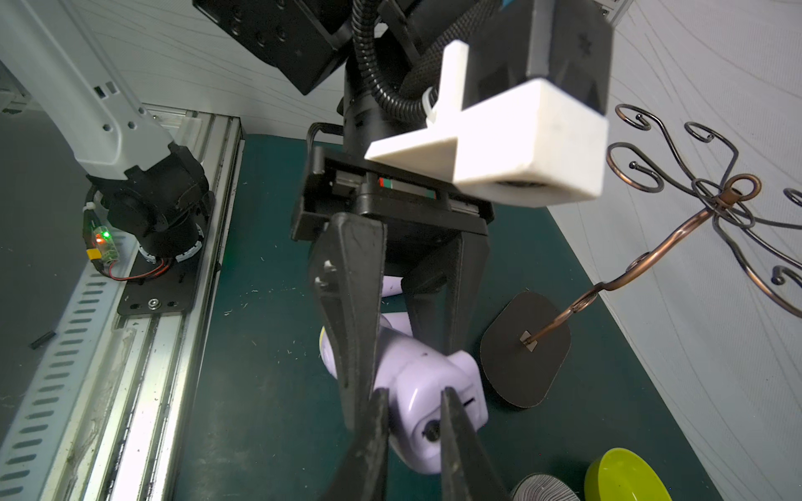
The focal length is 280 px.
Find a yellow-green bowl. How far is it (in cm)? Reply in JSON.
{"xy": [619, 477], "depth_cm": 38.9}
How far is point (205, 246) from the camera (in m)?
0.410
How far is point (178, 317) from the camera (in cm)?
35.1
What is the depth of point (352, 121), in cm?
16.6
